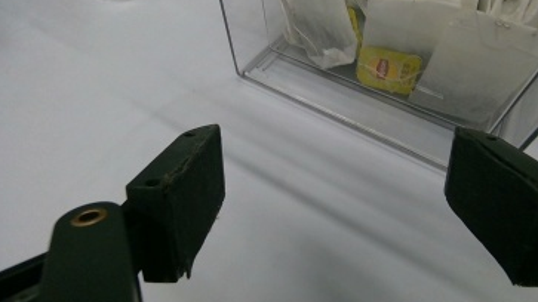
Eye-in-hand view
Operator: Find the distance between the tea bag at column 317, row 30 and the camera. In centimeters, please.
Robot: 17.9 centimeters
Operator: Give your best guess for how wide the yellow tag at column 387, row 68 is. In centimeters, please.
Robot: 3.1 centimeters
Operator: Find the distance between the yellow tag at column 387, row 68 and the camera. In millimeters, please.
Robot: 169 millimeters
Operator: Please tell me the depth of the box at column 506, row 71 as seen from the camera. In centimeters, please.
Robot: 13.9 centimeters
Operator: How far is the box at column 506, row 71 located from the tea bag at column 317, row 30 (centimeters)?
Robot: 9.5 centimeters
